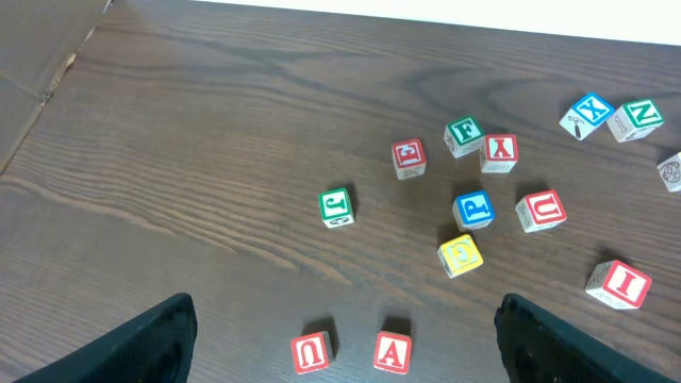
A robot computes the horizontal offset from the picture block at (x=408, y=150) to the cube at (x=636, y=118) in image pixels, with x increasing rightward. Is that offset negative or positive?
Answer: Positive
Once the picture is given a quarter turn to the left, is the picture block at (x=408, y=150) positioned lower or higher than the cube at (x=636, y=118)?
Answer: Lower
